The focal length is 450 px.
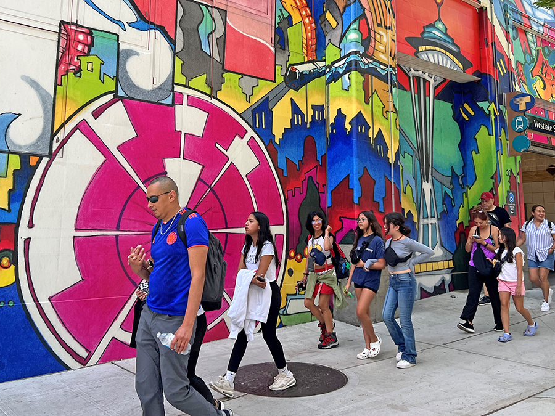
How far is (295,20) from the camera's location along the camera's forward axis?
7519mm

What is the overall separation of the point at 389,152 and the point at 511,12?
5.96 metres

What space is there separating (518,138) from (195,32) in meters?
7.33

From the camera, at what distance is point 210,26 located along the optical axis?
6.44m

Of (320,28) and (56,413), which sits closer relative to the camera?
(56,413)

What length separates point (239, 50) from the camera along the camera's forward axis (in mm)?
6715

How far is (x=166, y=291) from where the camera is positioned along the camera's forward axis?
2.96 meters

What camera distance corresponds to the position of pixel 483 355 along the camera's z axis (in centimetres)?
543

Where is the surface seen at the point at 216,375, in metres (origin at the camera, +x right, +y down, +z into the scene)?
(-0.66, 1.80, 4.85)

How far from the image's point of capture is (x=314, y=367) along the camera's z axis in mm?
5068

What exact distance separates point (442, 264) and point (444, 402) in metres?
5.68

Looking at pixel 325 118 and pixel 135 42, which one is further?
pixel 325 118

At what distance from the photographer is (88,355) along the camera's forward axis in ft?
16.7

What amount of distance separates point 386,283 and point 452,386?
3.05 m

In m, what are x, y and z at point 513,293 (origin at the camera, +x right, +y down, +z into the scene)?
(3.10, 1.12, 6.05)

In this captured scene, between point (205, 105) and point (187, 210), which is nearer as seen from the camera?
point (187, 210)

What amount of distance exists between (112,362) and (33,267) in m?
1.43

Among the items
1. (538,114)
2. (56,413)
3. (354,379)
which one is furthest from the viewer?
(538,114)

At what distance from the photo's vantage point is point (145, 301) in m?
3.26

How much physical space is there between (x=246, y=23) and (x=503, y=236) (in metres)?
4.75

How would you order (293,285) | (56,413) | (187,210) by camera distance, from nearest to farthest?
1. (187,210)
2. (56,413)
3. (293,285)

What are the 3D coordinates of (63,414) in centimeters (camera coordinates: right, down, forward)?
(-182, 176, 379)

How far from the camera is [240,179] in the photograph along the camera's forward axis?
21.6 feet
